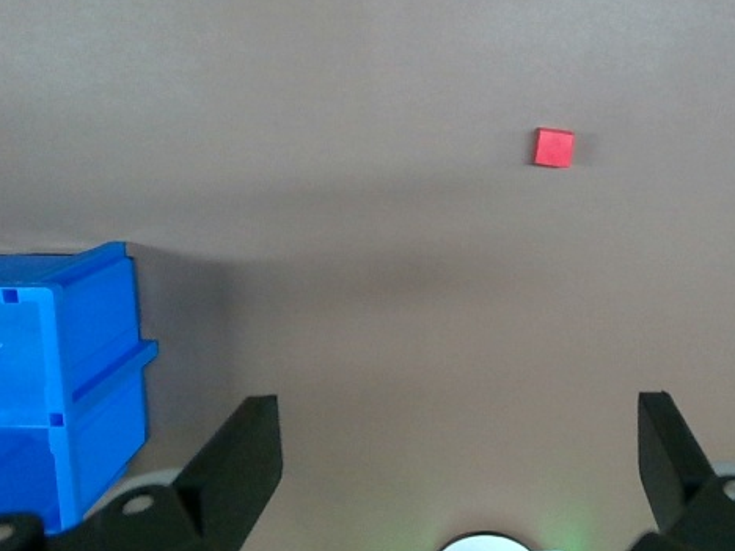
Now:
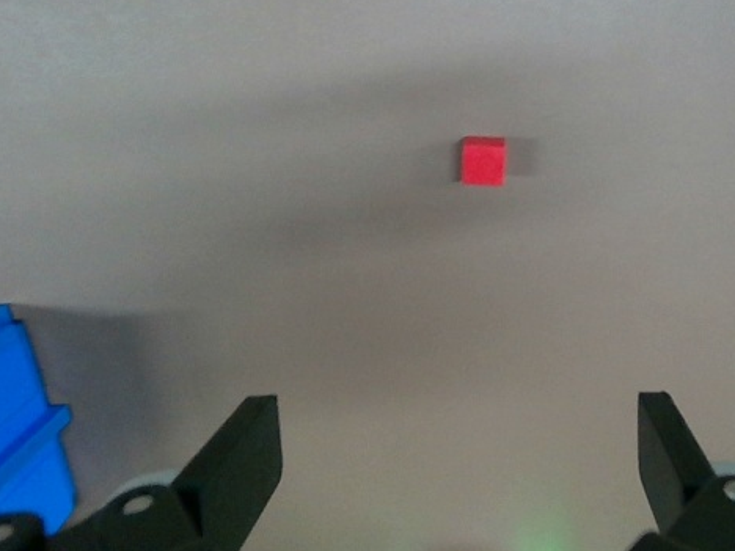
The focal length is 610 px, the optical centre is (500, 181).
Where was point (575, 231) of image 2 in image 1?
[622, 217]
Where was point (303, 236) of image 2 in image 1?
[390, 201]
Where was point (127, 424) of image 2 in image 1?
[205, 364]
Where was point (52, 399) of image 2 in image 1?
[144, 334]
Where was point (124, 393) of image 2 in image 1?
[208, 334]
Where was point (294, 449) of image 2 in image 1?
[351, 401]
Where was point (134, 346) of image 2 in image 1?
[225, 290]
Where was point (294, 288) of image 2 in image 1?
[375, 247]
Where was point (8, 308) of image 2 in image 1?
[123, 245]
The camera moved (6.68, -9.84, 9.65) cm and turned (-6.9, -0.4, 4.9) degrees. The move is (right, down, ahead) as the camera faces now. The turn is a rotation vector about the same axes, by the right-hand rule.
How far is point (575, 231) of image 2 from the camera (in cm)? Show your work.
Match in image 1: (622, 217)
Lens distortion: small
Without the rotation = (622, 217) rotated by (6.9, 0.4, -4.9) degrees = (626, 133)
Shift in y = 133 − 231 = -98 px
Pixels from centre = 133 − 181 = -48 px
Depth = (focal length × move down − pixels from centre × move ahead) ÷ shift = (610 × (-9.84) − (-48) × 9.65) ÷ (-98) = (-6002.4 − (-463.2)) ÷ (-98) = -5539.2 ÷ (-98) = 56.5 cm
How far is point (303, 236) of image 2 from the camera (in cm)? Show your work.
Match in image 1: (390, 201)
Lens distortion: small
Without the rotation = (390, 201) rotated by (6.9, 0.4, -4.9) degrees = (393, 137)
Shift in y = 137 − 236 = -99 px
Pixels from centre = 137 − 181 = -44 px
Depth = (focal length × move down − pixels from centre × move ahead) ÷ shift = (610 × (-9.84) − (-44) × 9.65) ÷ (-99) = (-6002.4 − (-424.6)) ÷ (-99) = -5577.8 ÷ (-99) = 56.3 cm
